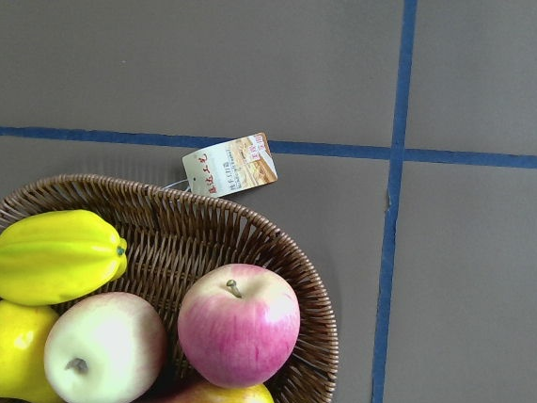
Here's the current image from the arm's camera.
Q1. With scissors working down from the picture's top, which of the paper tag at (223,169) or the pink apple at (240,311) do they reach first?
A1. the paper tag

Q2. With left and right reversed by mistake, which of the paper tag at (223,169) or the pink-and-yellow apple at (106,344) would be picked as 'the one on the right'?
A2. the pink-and-yellow apple

Q3. Which way, rightward or leftward in the camera's view, must the pink-and-yellow apple at (106,344) be slid to knock into the paper tag at (223,169)?
A3. rightward

